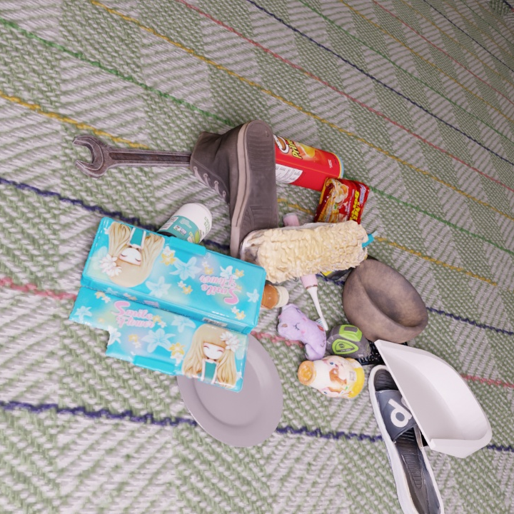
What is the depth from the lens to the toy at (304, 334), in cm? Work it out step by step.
Opposite edges: (279, 311), (325, 351)
Real size across the view ≈ 9.5 cm
Size in pixels = √((325 − 279)² + (351 − 311)²) = 61 px
Focal length ≈ 660 px
Distance = focal length × real size / size in pixels = 660 × 9.5 / 61 = 102.8 cm
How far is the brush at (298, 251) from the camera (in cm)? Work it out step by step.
Opposite edges: (240, 254), (372, 237)
Real size across the view ≈ 21.2 cm
Size in pixels = √((372 − 240)² + (254 − 237)²) = 133 px
Distance = focal length × real size / size in pixels = 660 × 21.2 / 133 = 105.2 cm
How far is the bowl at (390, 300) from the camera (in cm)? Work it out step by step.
Opposite edges: (349, 273), (416, 335)
Real size across the view ≈ 16.2 cm
Size in pixels = √((416 − 349)² + (335 − 273)²) = 91 px
Distance = focal length × real size / size in pixels = 660 × 16.2 / 91 = 117.5 cm
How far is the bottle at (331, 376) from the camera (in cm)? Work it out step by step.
Opposite edges: (297, 370), (364, 381)
Real size across the view ≈ 10.4 cm
Size in pixels = √((364 − 297)² + (381 − 370)²) = 68 px
Distance = focal length × real size / size in pixels = 660 × 10.4 / 68 = 100.9 cm
